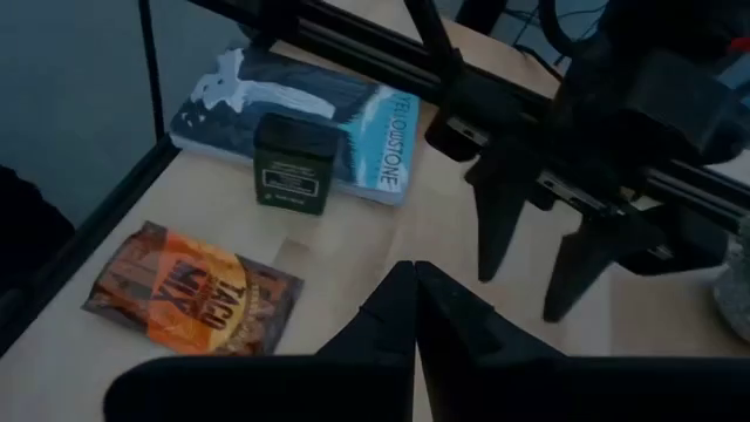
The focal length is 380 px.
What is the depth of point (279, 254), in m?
0.309
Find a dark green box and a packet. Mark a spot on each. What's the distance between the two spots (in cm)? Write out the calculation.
Dark green box: pixel (295, 142), depth ≈ 27.2 cm
Packet: pixel (204, 299), depth ≈ 26.8 cm
Offset in the image plane ≈ 12.8 cm
Depth offset = 27.2 - 26.8 = 0.4 cm
Distance = sqrt(offset in the image plane^2 + depth offset^2) = sqrt(12.8^2 + 0.4^2) = 12.8 cm
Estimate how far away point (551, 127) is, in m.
0.229
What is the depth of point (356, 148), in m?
0.370
